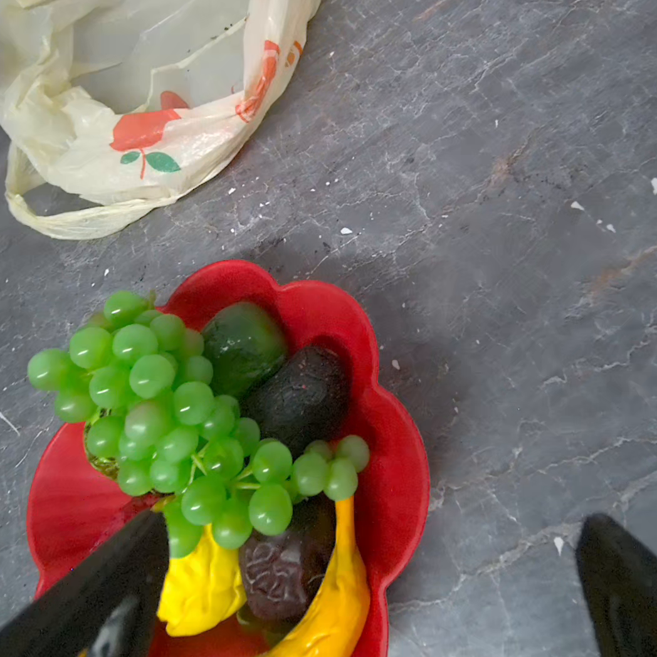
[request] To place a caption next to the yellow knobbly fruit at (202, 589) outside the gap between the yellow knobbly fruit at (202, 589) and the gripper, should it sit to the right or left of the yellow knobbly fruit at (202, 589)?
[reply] left
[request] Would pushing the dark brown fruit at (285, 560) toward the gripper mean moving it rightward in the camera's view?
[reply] yes
